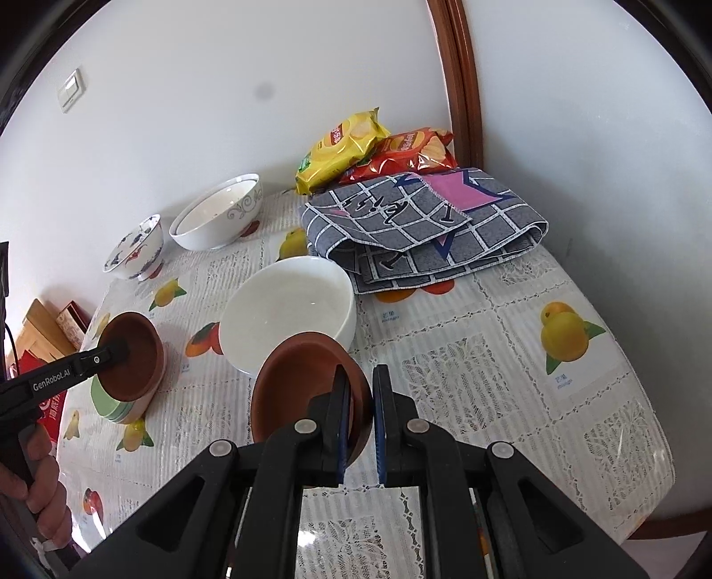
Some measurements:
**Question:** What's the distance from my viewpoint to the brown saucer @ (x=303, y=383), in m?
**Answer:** The brown saucer @ (x=303, y=383) sits about 0.119 meters away.

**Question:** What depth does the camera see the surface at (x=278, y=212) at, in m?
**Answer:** The depth is 0.460 meters.

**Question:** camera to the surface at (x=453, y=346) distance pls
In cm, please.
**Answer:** Approximately 22.5 centimeters.

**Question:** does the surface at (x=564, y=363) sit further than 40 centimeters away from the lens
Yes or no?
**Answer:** no

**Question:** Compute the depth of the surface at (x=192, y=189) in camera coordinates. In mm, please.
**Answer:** Looks like 492 millimeters.

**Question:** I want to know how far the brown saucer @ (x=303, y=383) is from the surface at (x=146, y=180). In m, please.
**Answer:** Roughly 0.652 meters.

